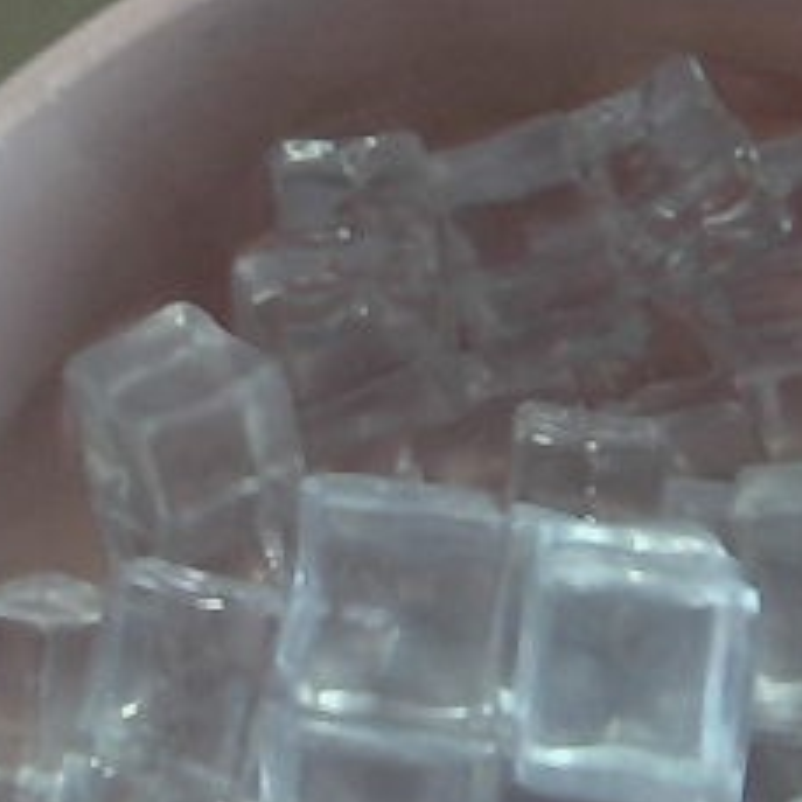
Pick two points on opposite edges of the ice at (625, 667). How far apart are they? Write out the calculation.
Physical size ≈ 2.3 cm
Edges: (518, 659), (749, 677)
Apparent size = √((749 − 518)² + (677 − 659)²) = 232 px
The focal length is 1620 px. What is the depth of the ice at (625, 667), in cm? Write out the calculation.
Depth = focal length × physical size / apparent size = 1620 × 2.3 / 232 = 16.1 cm
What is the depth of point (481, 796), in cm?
17.7
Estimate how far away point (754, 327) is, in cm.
19.6
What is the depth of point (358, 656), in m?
0.176
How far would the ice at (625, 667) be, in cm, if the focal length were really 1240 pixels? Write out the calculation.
Depth = focal length × physical size / apparent size = 1240 × 2.3 / 232 = 12.3 cm
